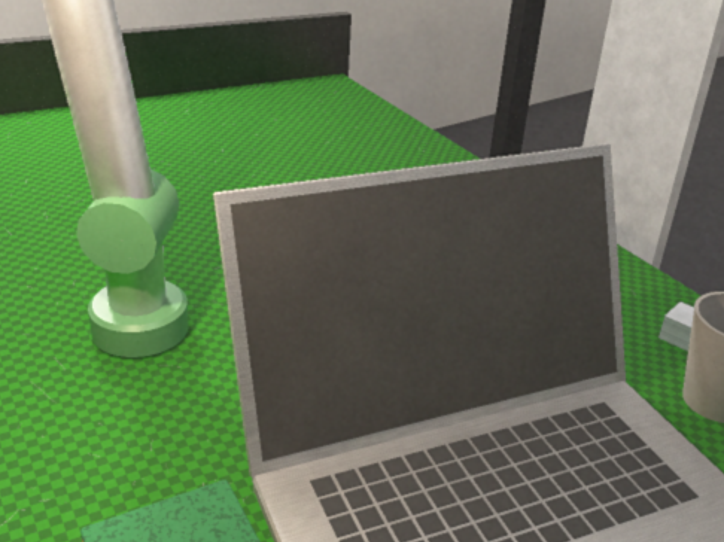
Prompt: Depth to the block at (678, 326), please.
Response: 78.1cm

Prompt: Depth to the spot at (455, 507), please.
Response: 58.3cm

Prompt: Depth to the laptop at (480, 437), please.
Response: 64.6cm

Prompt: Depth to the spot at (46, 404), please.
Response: 66.9cm

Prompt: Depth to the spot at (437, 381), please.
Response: 64.7cm

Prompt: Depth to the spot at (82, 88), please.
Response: 61.3cm

